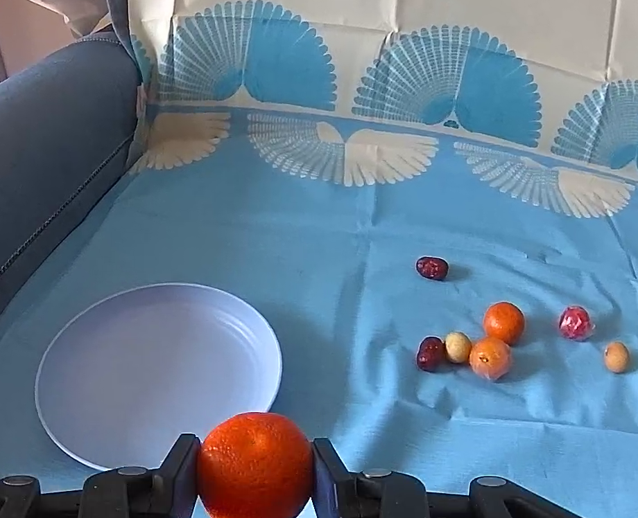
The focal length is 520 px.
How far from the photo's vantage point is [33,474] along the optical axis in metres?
0.315

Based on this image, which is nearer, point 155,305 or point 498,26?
point 155,305

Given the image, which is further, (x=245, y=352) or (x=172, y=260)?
(x=172, y=260)

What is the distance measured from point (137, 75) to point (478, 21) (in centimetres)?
48.9

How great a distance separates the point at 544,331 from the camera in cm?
45.1

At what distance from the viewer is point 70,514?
80 millimetres

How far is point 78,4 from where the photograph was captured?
71.7 cm

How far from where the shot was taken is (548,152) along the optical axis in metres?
0.708

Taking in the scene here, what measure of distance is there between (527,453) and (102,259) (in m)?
0.439

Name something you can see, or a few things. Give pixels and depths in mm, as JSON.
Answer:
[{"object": "shiny red wrapped fruit", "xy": [574, 323], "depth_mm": 434}, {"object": "dark red date", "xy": [432, 267], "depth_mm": 502}, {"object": "bright bare orange", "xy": [257, 474], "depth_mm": 115}, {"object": "small pale yellow ball", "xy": [458, 347], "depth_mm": 415}]

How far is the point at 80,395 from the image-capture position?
0.367m

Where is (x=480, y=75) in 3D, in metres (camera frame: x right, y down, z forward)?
(0.229, -0.261, 0.676)

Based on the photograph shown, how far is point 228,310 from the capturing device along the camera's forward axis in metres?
0.438

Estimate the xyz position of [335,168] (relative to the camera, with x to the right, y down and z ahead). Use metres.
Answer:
(0.023, -0.118, 0.669)

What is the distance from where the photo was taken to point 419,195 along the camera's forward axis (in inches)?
24.51

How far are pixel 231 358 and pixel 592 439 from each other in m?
0.302

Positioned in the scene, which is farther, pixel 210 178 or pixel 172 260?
pixel 210 178

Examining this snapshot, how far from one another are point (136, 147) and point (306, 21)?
0.302 meters
